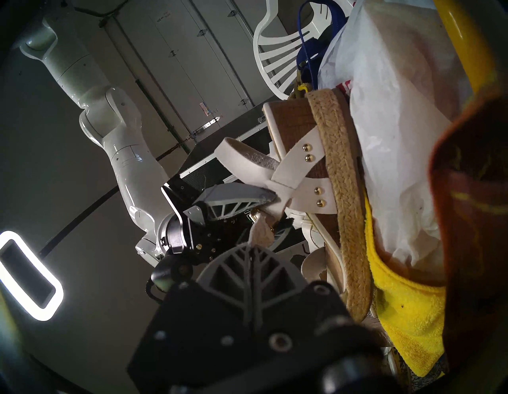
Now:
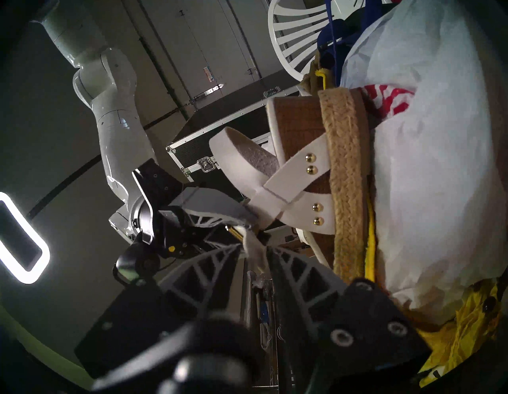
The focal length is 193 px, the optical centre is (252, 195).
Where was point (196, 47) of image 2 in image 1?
[190, 85]
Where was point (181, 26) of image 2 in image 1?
[174, 66]
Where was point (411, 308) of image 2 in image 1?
[413, 265]
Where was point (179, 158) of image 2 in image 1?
hidden
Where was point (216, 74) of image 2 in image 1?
[212, 108]
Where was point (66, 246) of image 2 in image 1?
[80, 285]
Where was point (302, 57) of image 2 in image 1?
[289, 81]
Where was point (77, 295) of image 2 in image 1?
[93, 333]
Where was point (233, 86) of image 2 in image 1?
[229, 117]
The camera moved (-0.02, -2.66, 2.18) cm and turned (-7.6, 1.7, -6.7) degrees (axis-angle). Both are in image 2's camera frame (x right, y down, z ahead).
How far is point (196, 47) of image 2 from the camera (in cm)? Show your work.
In image 1: (190, 85)
Lens distortion: too large to triangulate
Depth ≈ 245.4 cm
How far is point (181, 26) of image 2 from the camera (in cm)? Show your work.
In image 1: (174, 66)
Lens distortion: too large to triangulate
Depth ≈ 227.1 cm
